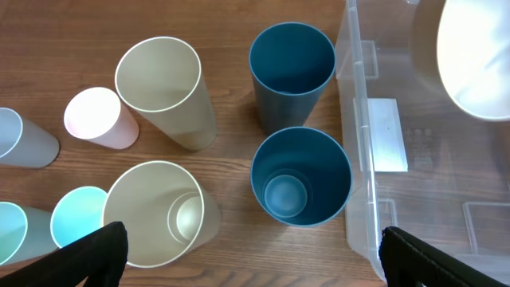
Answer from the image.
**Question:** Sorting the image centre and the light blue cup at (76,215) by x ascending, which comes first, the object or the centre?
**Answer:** the object

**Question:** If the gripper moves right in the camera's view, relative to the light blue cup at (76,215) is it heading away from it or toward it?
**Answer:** away from it

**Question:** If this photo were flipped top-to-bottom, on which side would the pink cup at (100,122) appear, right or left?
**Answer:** left

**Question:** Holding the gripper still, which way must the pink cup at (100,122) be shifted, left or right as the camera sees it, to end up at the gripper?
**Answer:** right

